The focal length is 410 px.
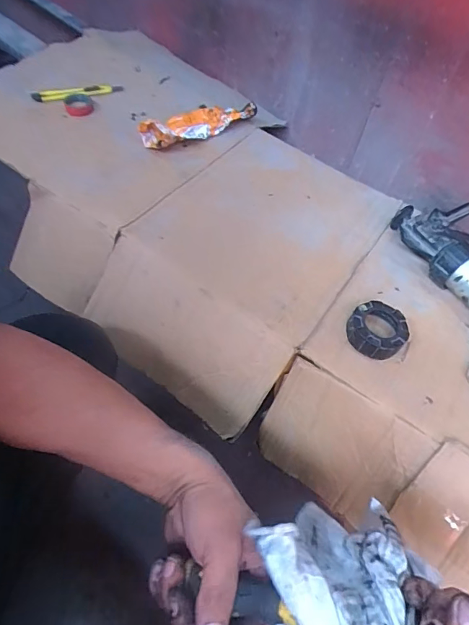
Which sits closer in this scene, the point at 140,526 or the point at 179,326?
the point at 179,326

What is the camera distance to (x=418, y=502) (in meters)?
0.427

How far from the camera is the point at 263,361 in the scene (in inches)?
18.85

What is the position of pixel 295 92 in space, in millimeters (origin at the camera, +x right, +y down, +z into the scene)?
(112, -405, 761)

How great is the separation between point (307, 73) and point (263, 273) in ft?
1.403

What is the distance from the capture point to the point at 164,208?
56.0cm

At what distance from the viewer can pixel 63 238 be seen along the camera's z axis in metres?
0.564

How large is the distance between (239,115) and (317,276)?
1.035 feet

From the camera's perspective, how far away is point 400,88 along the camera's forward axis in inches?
25.27

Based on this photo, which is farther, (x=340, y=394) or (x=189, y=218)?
(x=189, y=218)

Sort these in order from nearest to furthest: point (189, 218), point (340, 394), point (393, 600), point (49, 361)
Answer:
point (393, 600)
point (49, 361)
point (340, 394)
point (189, 218)

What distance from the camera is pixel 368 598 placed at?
26.3cm

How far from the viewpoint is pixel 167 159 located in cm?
61.1

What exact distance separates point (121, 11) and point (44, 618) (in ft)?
3.341

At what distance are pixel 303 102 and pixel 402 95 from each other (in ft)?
0.611

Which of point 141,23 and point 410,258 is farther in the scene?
point 141,23

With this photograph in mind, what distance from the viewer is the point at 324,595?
0.270 m

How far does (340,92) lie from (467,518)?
66.2 centimetres

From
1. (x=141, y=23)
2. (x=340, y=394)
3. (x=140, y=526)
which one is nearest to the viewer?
(x=340, y=394)

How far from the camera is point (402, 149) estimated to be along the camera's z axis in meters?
0.708

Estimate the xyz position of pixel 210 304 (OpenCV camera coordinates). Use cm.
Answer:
(-2.9, -0.9, 50.0)

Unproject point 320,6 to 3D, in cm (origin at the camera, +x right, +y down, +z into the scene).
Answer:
(13.1, -46.3, 62.6)

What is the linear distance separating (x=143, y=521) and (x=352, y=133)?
75.2 centimetres
